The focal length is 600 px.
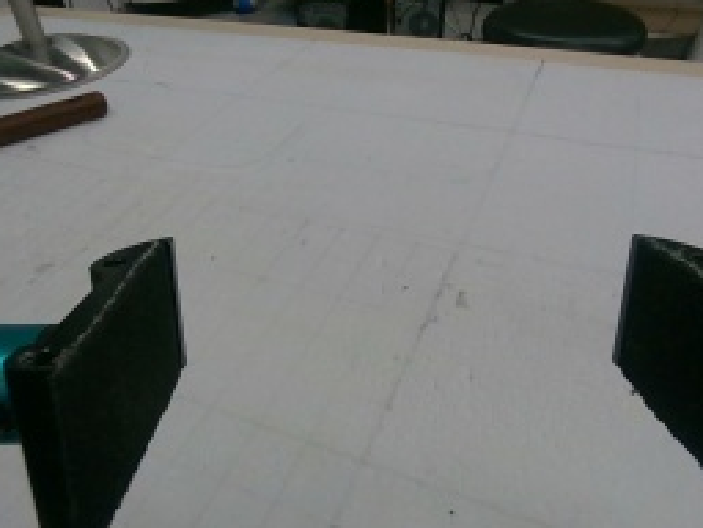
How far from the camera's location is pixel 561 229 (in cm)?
29.2

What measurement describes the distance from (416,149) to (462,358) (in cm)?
16.9

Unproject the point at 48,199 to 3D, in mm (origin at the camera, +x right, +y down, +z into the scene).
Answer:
(-173, -37, 334)

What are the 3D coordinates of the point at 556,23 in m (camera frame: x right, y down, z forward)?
(0.406, -0.478, 1.181)

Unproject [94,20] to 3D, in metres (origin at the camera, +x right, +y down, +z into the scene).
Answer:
(-0.275, -0.261, 0.624)

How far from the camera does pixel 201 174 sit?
34.9 centimetres

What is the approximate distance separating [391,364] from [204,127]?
24.2cm

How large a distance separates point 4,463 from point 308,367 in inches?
4.28

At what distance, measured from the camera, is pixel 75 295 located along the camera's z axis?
26.6cm

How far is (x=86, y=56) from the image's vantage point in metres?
0.508

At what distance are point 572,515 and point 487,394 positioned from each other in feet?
0.160

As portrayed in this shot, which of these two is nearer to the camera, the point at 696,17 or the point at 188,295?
the point at 188,295

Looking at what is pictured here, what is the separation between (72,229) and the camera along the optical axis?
309 mm

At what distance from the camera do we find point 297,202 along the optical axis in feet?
1.052

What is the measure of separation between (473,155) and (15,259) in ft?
0.832

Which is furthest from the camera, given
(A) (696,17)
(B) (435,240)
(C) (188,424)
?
(A) (696,17)

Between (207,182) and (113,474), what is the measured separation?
28.1cm

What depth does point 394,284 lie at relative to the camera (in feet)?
0.869

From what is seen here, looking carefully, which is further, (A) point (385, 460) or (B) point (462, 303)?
(B) point (462, 303)

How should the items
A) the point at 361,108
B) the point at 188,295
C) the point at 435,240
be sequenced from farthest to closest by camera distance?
the point at 361,108 > the point at 435,240 > the point at 188,295

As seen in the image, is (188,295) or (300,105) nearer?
(188,295)

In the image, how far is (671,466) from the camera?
19.1 centimetres

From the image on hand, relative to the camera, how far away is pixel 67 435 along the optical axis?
65 mm
